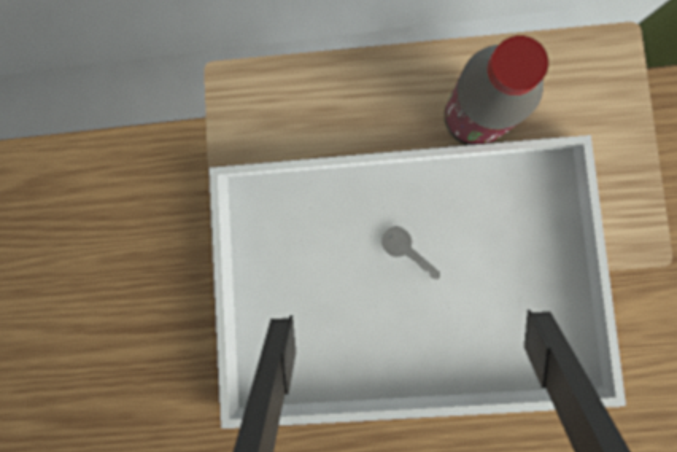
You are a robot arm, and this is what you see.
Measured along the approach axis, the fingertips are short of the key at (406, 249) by 238 mm.
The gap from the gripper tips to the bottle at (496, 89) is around 177 mm.
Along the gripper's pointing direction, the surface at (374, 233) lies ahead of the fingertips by 247 mm.
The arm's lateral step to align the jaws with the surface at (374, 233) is 4 mm to the left.
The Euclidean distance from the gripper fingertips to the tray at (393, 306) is 270 mm.
